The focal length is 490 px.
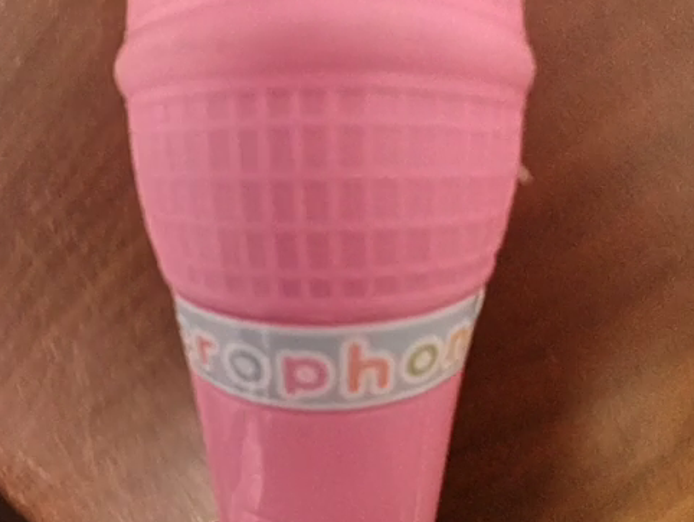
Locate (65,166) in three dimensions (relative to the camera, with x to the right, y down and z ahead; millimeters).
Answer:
(-57, -20, 87)

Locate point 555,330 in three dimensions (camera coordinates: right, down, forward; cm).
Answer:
(3.6, 1.2, 7.9)

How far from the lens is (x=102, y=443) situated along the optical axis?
0.330 ft

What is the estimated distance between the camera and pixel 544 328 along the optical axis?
80 mm

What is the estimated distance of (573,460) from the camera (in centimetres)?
8.4

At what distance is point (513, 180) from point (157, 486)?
0.100 m

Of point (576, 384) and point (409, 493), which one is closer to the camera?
point (409, 493)

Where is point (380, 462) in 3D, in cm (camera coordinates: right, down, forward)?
(0.4, 2.4, 5.6)

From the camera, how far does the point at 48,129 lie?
0.085 m

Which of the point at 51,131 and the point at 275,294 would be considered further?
the point at 51,131

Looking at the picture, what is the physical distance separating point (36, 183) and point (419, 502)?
0.312ft

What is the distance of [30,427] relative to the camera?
0.104m

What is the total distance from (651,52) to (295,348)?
0.244 ft

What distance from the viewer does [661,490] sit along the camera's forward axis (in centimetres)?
8.2

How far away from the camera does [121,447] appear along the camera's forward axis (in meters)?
0.100

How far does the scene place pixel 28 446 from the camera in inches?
4.19

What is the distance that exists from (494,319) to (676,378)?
0.132 feet

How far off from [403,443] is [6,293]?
9.7 cm

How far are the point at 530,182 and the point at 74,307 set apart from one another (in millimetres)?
93

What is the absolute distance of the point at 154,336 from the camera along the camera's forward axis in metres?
0.091
